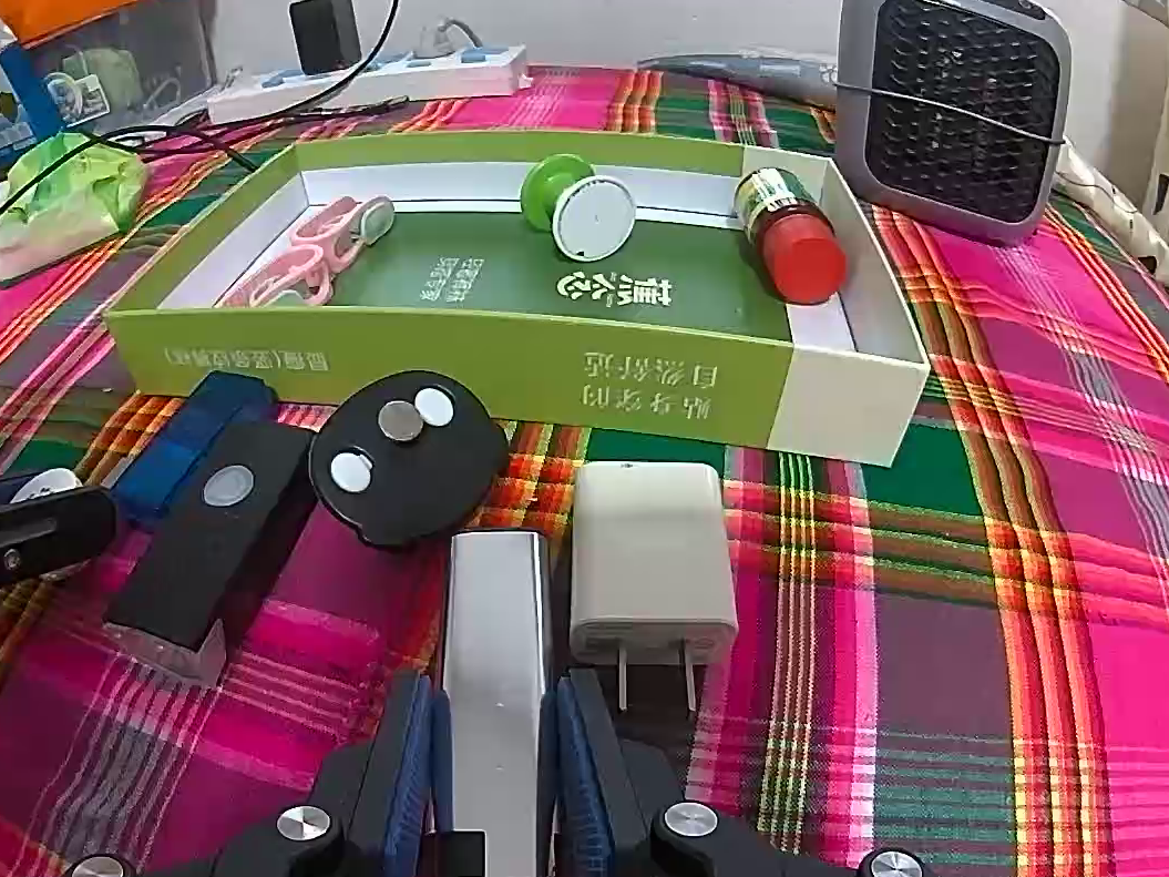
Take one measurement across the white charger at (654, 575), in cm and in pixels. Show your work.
True size ≈ 4.3 cm
Endpoints: (653, 665), (656, 463)
Size in the image = √((656 − 653)² + (665 − 463)²) = 202 px
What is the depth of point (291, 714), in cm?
13.5
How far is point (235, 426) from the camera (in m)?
0.166
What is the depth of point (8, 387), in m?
0.237
